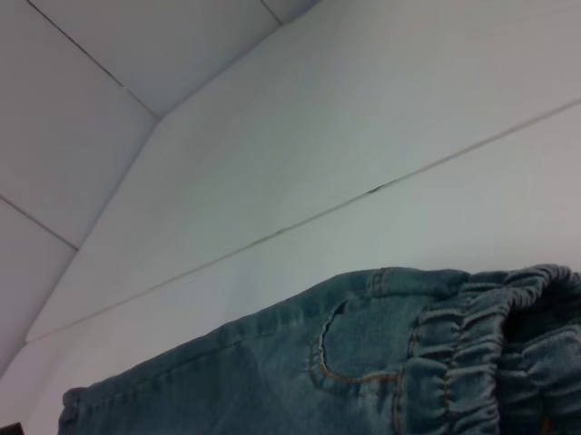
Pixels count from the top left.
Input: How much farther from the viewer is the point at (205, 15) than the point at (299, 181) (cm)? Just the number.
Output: 46.3
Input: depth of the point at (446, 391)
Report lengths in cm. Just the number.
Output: 19.1
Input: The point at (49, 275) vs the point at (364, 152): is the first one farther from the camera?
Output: Yep.
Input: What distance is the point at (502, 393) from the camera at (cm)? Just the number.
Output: 18.6
